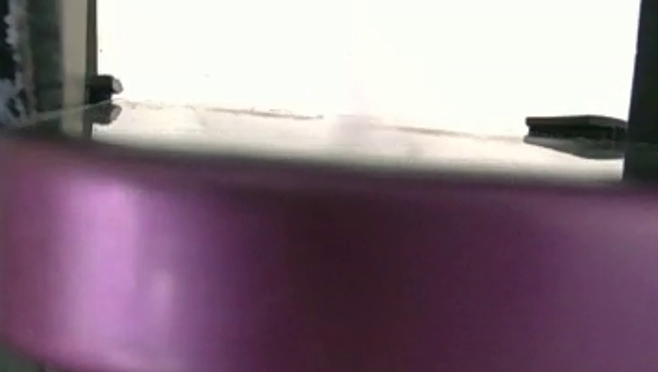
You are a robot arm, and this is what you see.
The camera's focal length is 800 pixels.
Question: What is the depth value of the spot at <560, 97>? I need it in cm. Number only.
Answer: 35.5

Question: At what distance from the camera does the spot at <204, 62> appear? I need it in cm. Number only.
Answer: 33.0

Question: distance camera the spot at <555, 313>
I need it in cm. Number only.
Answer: 4.8

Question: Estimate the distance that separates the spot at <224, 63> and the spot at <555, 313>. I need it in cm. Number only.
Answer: 29.5

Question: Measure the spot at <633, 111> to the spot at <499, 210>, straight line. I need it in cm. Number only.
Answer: 8.2

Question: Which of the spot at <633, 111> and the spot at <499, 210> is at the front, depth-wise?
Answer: spot at <499, 210>

